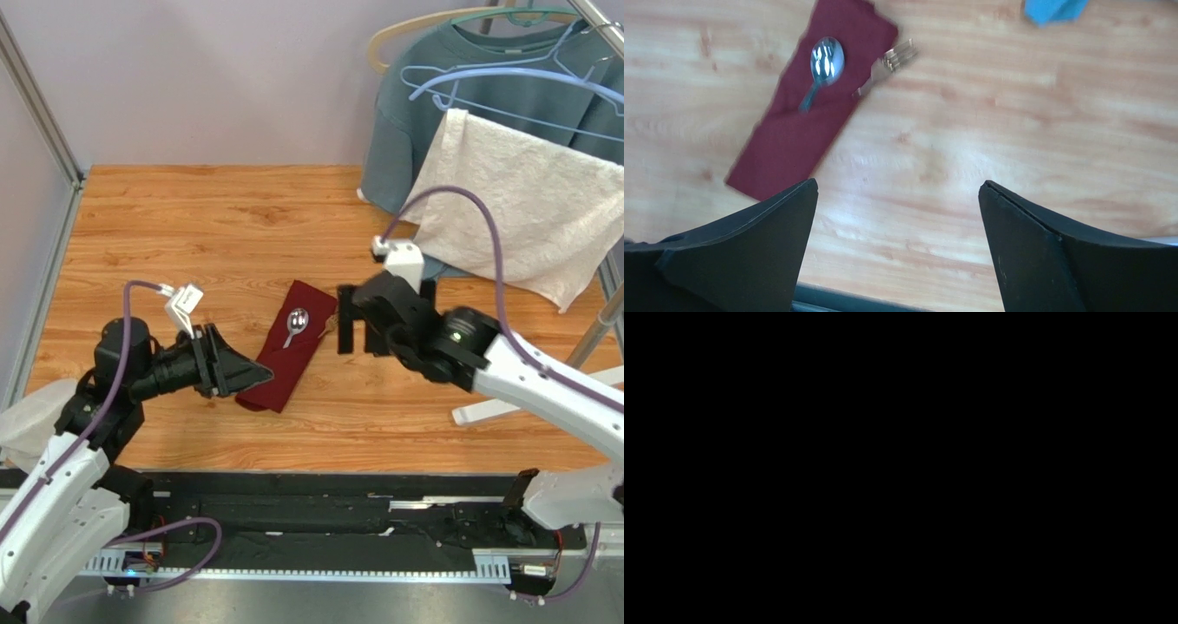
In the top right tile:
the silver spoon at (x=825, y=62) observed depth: 0.320m.
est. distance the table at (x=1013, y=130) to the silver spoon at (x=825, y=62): 0.230m.
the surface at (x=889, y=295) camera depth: 0.343m.
